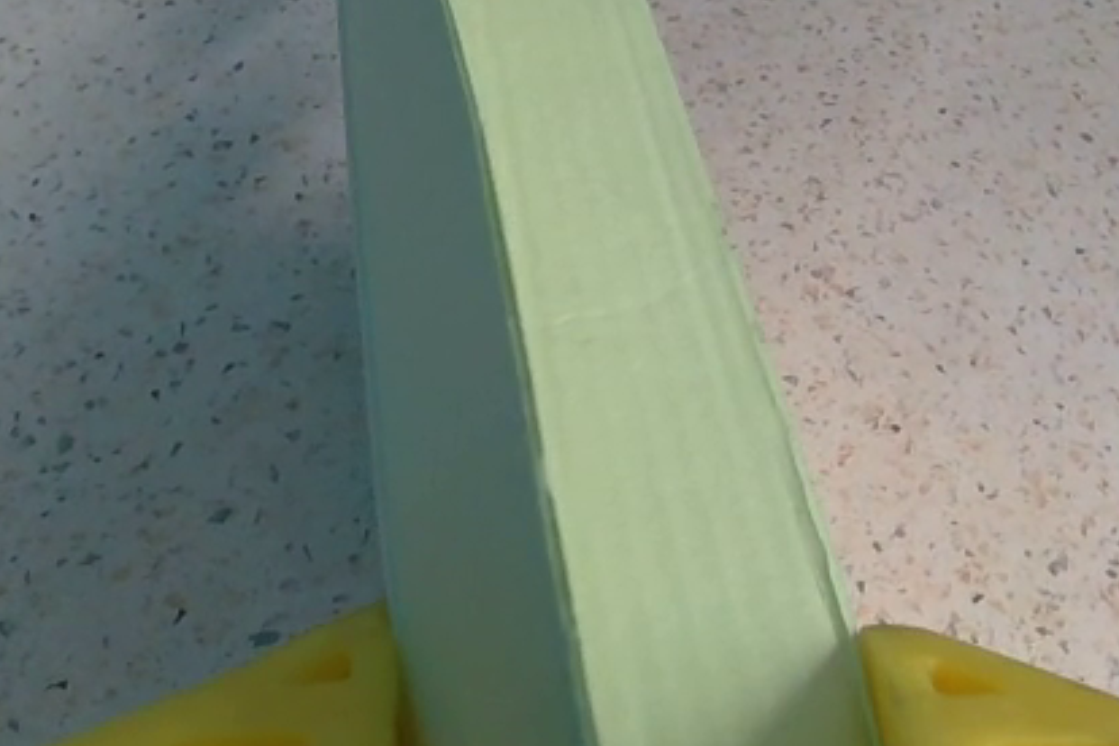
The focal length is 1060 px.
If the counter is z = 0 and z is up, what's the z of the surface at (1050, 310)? 0.0 centimetres
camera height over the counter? 19.8 centimetres
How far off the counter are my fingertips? 10.4 centimetres
